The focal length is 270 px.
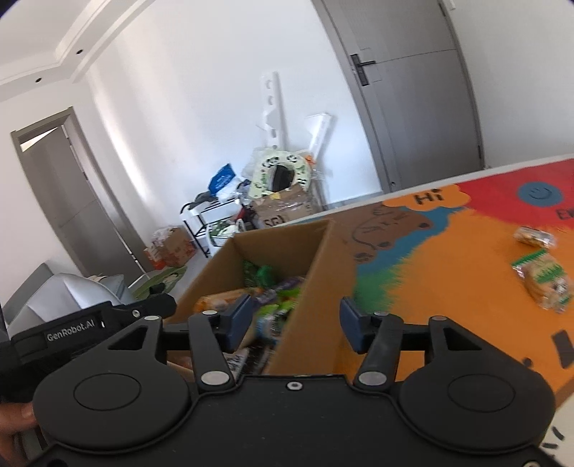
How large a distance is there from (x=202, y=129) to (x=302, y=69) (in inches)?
34.81

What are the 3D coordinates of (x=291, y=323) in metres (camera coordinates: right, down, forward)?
(-0.003, 0.063, 0.189)

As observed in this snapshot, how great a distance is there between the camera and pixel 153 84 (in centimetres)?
169.8

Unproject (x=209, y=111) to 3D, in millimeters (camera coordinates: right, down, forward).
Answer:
(-647, -941, 1781)

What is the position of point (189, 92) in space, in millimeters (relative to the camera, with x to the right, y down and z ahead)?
(-812, -1103, 1716)

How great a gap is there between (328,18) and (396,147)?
3.300 feet

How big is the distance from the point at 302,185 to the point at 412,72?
1079 mm

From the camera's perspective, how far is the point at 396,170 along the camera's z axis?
5.887 feet

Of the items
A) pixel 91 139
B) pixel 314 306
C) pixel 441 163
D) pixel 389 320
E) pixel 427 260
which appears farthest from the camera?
pixel 91 139

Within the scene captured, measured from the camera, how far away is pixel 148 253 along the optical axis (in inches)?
93.94

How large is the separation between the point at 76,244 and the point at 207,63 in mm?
1934

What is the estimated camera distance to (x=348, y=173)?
6.153 ft

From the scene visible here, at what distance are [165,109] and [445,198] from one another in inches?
84.75

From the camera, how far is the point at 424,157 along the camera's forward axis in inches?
66.80

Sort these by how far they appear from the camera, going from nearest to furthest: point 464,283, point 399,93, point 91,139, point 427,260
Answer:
1. point 464,283
2. point 427,260
3. point 399,93
4. point 91,139

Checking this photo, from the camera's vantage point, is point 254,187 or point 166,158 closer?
point 254,187

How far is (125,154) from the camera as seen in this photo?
2.096 metres

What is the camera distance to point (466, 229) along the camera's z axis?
33.2cm

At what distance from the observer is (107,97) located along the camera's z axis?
1.785m

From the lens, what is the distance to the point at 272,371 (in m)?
0.159

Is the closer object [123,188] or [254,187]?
[254,187]

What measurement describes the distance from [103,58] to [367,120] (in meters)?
2.411

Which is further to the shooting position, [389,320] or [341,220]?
[341,220]
